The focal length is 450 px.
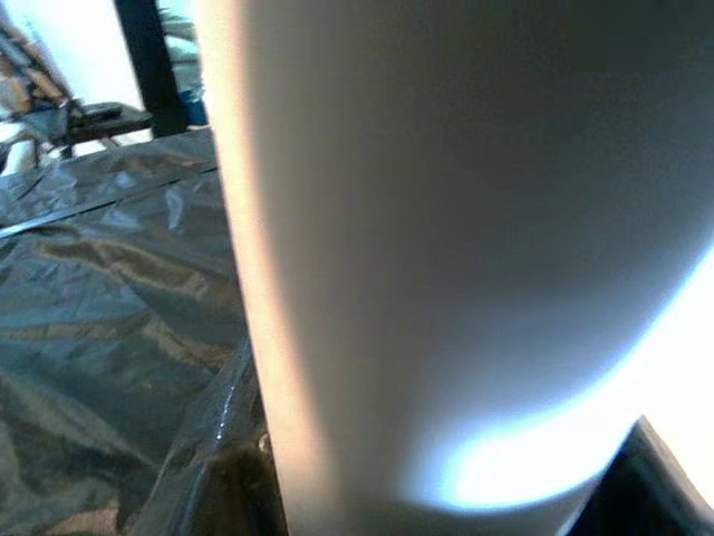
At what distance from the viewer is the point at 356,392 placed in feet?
0.202

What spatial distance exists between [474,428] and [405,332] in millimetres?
18

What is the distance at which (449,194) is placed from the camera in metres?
0.049

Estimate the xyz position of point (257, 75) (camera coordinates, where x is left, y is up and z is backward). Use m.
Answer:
(0.011, 0.021, -0.051)

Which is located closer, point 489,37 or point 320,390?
point 489,37

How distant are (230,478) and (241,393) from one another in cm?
1.2

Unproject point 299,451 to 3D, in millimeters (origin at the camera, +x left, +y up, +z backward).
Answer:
(8, -27, -64)

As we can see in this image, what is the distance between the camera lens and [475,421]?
61 mm

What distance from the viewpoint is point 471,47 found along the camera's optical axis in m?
0.043

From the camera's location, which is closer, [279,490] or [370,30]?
[370,30]

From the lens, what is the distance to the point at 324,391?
0.063 meters

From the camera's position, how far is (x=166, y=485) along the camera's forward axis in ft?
0.195

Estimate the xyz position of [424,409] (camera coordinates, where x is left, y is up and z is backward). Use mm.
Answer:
(-9, -20, -61)

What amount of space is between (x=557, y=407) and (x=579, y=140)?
0.113 feet

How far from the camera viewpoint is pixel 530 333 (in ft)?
0.179

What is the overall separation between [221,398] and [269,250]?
0.079ft

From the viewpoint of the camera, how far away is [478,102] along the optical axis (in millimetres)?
44

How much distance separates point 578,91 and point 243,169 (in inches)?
1.60

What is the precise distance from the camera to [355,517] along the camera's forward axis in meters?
0.064
